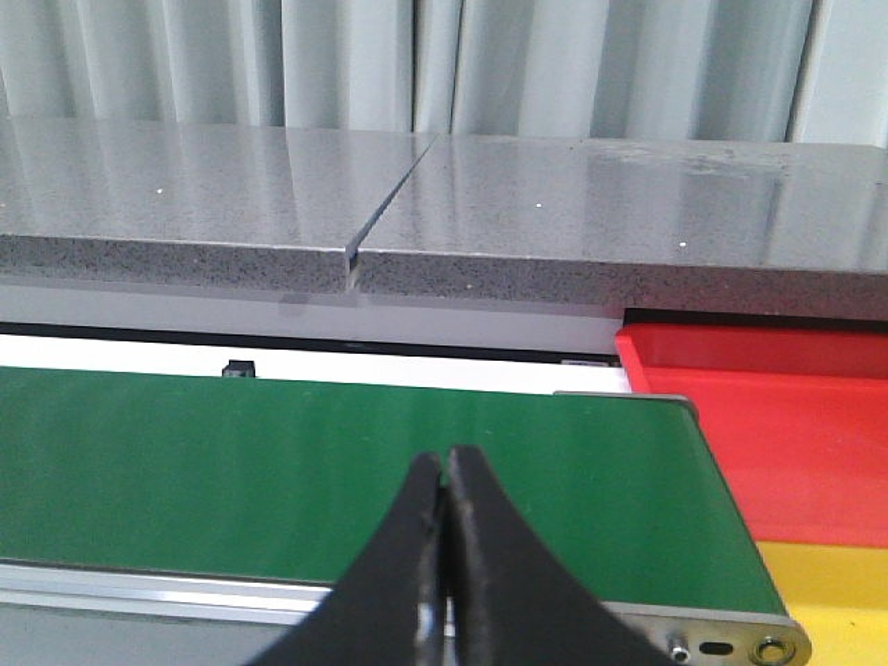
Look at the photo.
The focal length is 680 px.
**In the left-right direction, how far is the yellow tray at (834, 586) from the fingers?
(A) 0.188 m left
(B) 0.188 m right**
B

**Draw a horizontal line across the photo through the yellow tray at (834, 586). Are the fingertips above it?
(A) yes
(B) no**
A

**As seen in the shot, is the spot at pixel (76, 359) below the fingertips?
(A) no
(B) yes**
A

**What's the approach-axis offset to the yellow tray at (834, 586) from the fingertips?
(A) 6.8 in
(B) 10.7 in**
A

